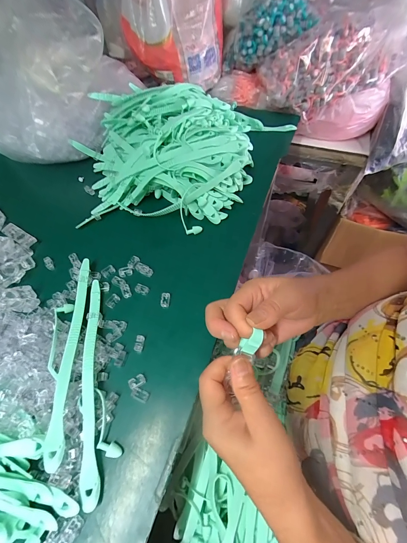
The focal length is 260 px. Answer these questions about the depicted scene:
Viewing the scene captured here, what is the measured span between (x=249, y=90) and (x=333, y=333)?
0.547m

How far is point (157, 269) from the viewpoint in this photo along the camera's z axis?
356 millimetres

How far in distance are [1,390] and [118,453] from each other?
0.441 feet

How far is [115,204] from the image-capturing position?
0.412 m

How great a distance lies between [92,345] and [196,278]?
152 mm

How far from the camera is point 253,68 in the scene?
591 mm

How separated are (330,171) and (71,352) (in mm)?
678

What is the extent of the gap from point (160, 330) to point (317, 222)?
29.14 inches

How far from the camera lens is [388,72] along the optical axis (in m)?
0.520

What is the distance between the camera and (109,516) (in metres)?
0.228

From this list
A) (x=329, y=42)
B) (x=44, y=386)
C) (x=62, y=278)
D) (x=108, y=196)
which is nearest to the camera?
(x=44, y=386)

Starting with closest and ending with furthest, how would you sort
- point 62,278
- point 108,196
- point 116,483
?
point 116,483 < point 62,278 < point 108,196

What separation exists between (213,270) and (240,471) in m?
0.231

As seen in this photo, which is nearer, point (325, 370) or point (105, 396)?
point (105, 396)

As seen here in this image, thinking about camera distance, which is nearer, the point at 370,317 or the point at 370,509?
the point at 370,509

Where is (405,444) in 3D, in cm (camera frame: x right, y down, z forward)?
(15.2, 13.0, 19.6)

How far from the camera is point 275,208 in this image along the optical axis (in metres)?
1.275

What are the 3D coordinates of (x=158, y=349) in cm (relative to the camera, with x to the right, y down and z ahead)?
(-5.3, 9.2, 30.4)

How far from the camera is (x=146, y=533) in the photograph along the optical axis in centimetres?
22.1

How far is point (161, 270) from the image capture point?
35.5 cm

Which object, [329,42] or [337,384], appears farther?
[329,42]

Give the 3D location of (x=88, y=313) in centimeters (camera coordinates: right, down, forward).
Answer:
(-14.2, 5.2, 32.0)

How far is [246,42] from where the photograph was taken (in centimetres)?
55.4
